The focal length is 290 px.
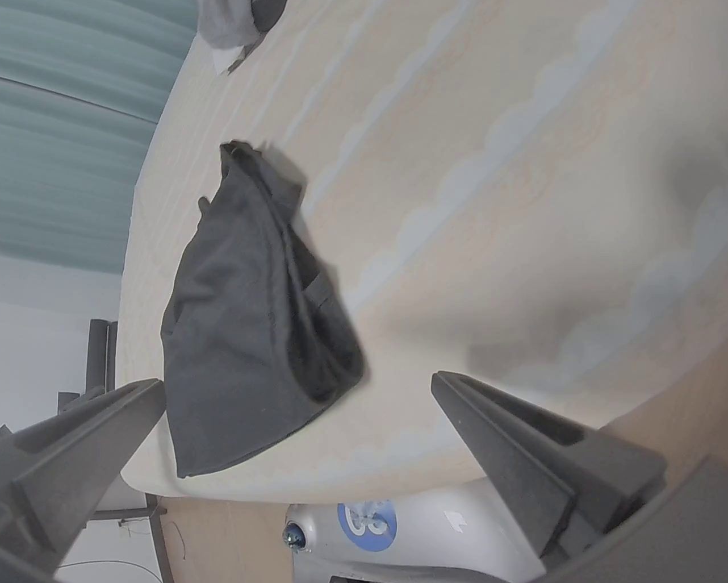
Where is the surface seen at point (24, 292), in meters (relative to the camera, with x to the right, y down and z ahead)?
(-2.621, 0.167, 1.371)

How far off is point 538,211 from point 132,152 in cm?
201.4

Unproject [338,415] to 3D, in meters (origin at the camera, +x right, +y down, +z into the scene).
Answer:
(-0.012, 0.066, 0.156)

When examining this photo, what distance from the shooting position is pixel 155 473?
0.399 meters

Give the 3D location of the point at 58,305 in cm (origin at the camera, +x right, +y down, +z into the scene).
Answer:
(-240.1, 24.8, 158.4)

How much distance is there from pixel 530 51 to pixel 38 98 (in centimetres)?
202.5

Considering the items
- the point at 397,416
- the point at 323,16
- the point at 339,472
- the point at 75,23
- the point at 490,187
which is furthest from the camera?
the point at 75,23

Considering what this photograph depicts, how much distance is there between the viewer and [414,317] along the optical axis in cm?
13.2

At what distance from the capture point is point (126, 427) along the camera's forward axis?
0.062 m

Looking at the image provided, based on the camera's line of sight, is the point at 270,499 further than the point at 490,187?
Yes

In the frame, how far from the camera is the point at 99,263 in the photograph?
1.860 metres

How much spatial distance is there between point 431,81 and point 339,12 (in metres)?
0.140

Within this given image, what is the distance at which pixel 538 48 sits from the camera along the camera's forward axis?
0.093 meters

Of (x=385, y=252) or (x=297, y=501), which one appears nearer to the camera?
(x=385, y=252)

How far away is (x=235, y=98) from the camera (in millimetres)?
303

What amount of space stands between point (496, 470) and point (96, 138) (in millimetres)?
2046

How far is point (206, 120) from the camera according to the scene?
0.385 m

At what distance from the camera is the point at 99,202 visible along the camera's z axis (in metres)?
1.421

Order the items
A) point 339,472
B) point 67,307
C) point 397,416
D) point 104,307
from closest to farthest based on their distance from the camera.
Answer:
point 397,416
point 339,472
point 67,307
point 104,307

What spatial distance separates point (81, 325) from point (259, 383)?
2.775 m

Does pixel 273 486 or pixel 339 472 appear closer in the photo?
pixel 339 472

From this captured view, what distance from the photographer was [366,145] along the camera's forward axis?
6.15 inches

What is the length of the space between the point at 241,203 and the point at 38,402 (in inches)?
107.44
